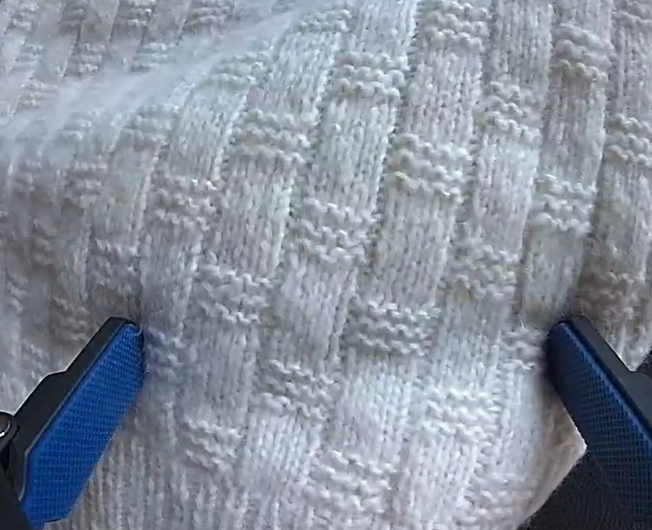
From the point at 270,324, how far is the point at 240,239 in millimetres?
20

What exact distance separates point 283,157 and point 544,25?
74mm

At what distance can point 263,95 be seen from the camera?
112 millimetres

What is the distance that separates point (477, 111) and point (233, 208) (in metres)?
0.061

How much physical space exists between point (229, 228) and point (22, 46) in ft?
0.435

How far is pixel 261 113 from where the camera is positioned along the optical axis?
0.111 metres

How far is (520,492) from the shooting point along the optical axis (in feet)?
0.345

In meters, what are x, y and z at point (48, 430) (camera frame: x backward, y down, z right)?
(-0.071, 0.030, -0.047)

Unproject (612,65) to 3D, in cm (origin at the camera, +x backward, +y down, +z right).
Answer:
(-10.0, -4.7, 7.2)

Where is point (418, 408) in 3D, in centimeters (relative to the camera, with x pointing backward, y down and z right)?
(-10.5, 3.2, 2.0)

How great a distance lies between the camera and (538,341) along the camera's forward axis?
10.6cm

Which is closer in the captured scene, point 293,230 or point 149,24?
point 293,230

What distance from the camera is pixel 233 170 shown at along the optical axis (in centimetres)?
11.0

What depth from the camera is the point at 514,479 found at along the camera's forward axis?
104 millimetres

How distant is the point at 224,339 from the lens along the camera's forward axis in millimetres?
112

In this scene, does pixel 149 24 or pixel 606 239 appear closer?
pixel 606 239

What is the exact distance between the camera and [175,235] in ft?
0.370

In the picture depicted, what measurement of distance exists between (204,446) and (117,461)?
30 mm

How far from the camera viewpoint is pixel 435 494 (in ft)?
0.336

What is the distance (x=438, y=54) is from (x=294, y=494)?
110 mm
